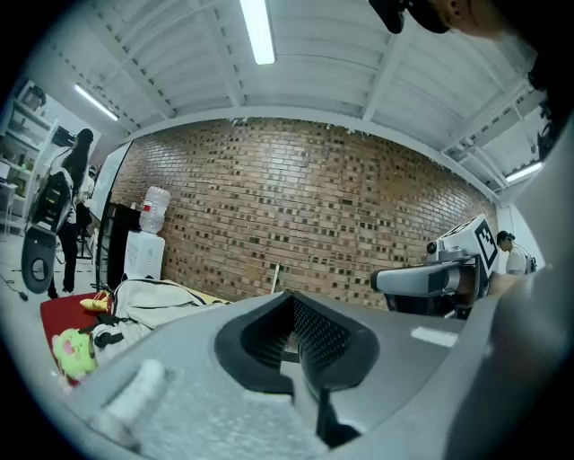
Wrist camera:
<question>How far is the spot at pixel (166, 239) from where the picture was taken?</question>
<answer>Approximately 47.5 in.</answer>
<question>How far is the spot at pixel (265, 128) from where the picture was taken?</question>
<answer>Approximately 52.9 in.</answer>
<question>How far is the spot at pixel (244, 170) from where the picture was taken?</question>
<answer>Approximately 49.9 in.</answer>
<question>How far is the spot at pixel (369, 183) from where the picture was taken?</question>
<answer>Approximately 46.2 in.</answer>
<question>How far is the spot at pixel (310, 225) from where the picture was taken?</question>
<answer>Approximately 44.9 in.</answer>
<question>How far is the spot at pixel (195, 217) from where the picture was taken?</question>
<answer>Approximately 48.1 in.</answer>
